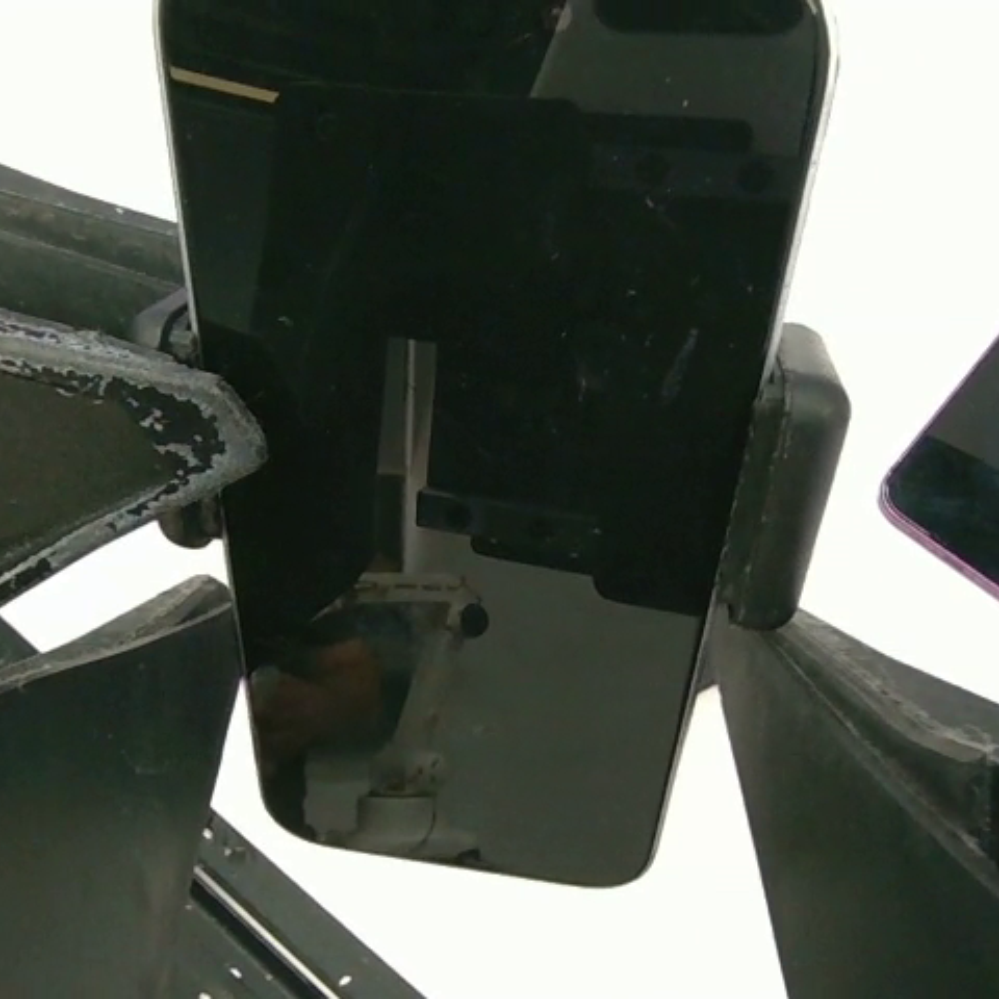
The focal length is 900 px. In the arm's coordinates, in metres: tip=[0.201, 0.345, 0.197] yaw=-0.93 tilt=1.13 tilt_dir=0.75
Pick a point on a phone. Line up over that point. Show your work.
Phone: pixel (492, 417)
Going straight down, the gripper lands at: (477, 605)
Error right in the image ~ 0.012 m
Error up in the image ~ 0.017 m
Image right, in the arm's axes = (cos(yaw), sin(yaw)) = (cos(-0.93), sin(-0.93)) = (0.598, -0.802)
Image up, in the arm's axes = (-sin(yaw), cos(yaw)) = (0.802, 0.598)
Move = error right * image right + error up * image up = 0.012 * (0.598, -0.802) + 0.017 * (0.802, 0.598) = (0.021, 0.001) m
New position = tip + move = (0.201, 0.345) + (0.021, 0.001) = (0.222, 0.346) m
Distance to move = sqrt(0.021**2 + 0.001**2) = 0.021 m
Lined up before the move (within 0.02 m)? 0.021 >= 0.02, so no
